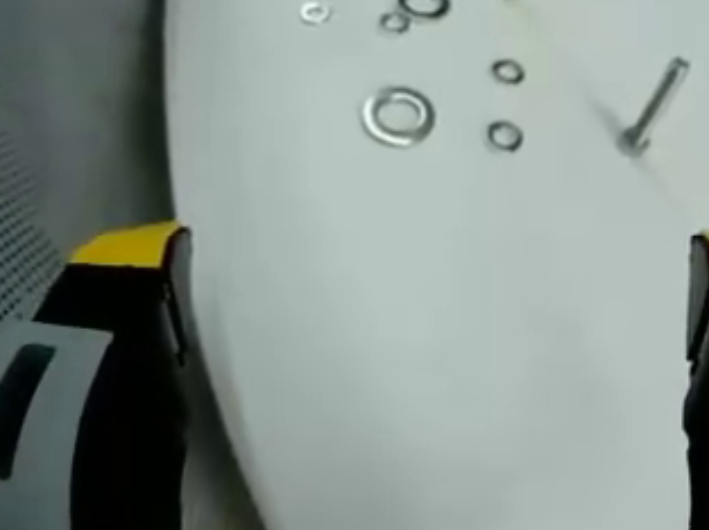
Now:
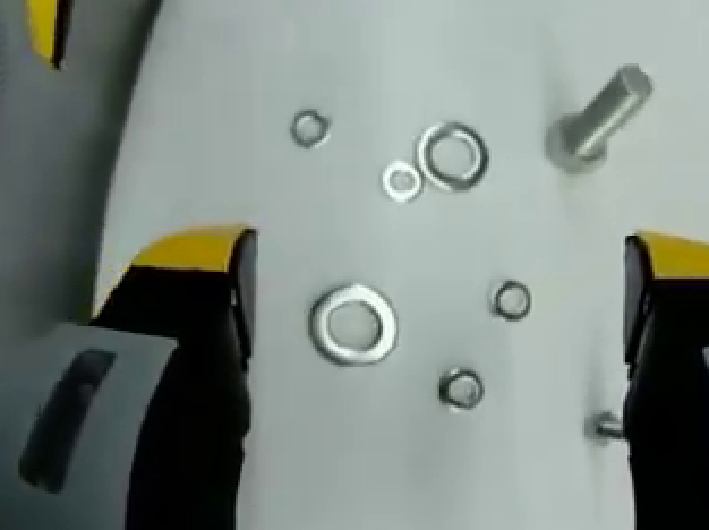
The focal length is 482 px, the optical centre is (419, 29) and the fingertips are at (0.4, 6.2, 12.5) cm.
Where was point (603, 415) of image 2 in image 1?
[631, 131]
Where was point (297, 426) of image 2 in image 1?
[386, 203]
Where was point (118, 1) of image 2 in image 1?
out of view
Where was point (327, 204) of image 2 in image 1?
[344, 50]
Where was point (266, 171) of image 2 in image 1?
[291, 44]
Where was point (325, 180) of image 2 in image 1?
[336, 37]
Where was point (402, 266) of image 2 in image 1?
[415, 69]
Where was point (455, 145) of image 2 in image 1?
out of view
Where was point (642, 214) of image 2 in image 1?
[577, 9]
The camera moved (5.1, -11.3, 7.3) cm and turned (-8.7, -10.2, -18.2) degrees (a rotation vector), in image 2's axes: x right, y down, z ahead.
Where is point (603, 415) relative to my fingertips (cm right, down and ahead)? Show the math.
Same point in image 1: (631, 131)
Lens distortion: too large to triangulate
Depth by eye ≈ 15.2 cm
Right of the camera ≈ 8.3 cm
Down from the camera ≈ 17.4 cm
Offset = (right, down, depth) - fingertips = (8.3, 17.4, 15.2) - (0.4, 6.2, 12.5) = (7.9, 11.2, 2.7) cm
Between the fingers? no
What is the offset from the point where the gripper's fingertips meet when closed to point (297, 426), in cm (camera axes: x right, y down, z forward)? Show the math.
Same point in image 1: (386, 203)
Lens distortion: too large to triangulate
Depth by eye ≈ 13.7 cm
Right of the camera ≈ -4.8 cm
Down from the camera ≈ 15.7 cm
Offset = (right, down, depth) - fingertips = (-4.8, 15.7, 13.7) - (0.4, 6.2, 12.5) = (-5.2, 9.5, 1.2) cm
Between the fingers? no
